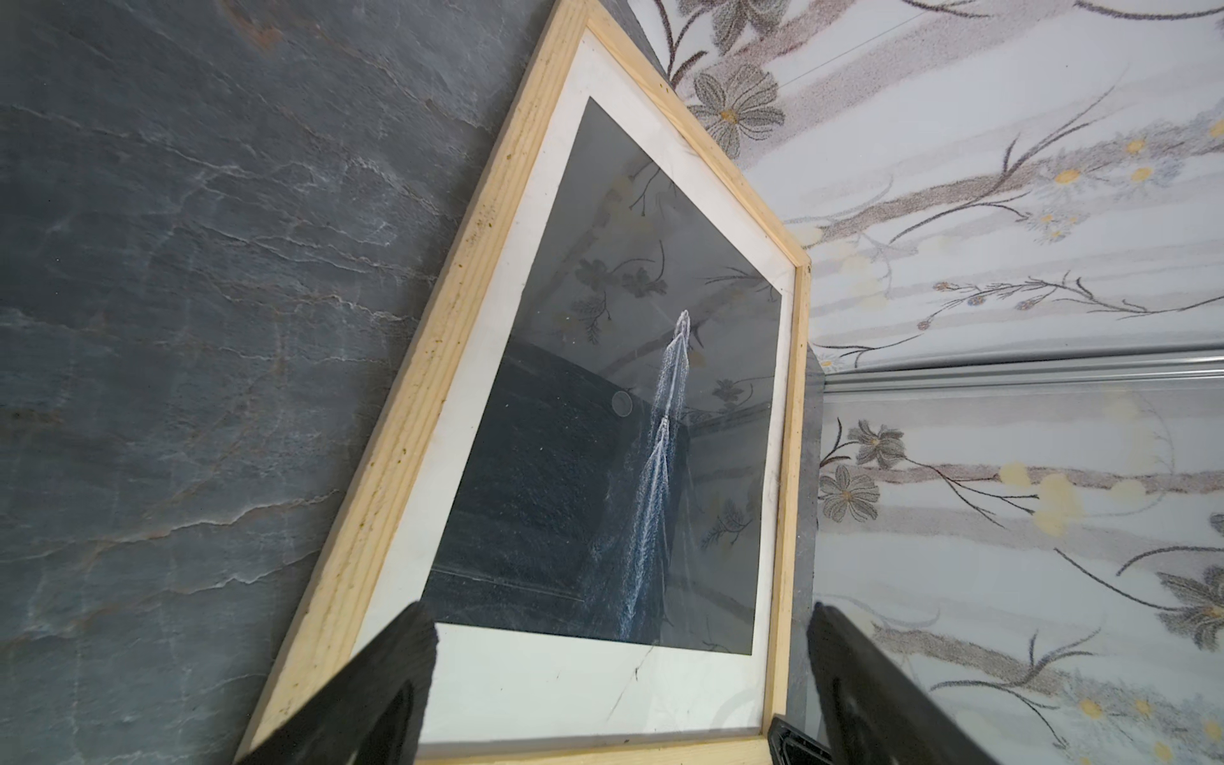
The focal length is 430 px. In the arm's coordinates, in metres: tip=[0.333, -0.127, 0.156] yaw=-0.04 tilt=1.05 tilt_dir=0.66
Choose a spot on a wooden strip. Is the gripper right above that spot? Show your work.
Wooden strip: at (316, 649)
Going straight down, the gripper lands at: (365, 542)
Offset right in the picture ≈ -0.014 m
Offset up in the picture ≈ -0.034 m
Picture right, in the arm's axes = (cos(yaw), sin(yaw)) = (cos(-0.04), sin(-0.04)) = (0.999, -0.040)
Picture up, in the arm's axes = (-sin(yaw), cos(yaw)) = (0.040, 0.999)
Move = offset right · picture right + offset up · picture up = -0.014 · (0.999, -0.040) + (-0.034) · (0.040, 0.999) = (-0.015, -0.033) m
Goal = tip + move = (0.333, -0.127) + (-0.015, -0.033) = (0.318, -0.160) m
Length of the move = √((-0.015)² + (-0.033)²) = 0.036 m
Lined up (within 0.02 m)? 0.036 ≥ 0.02, so no
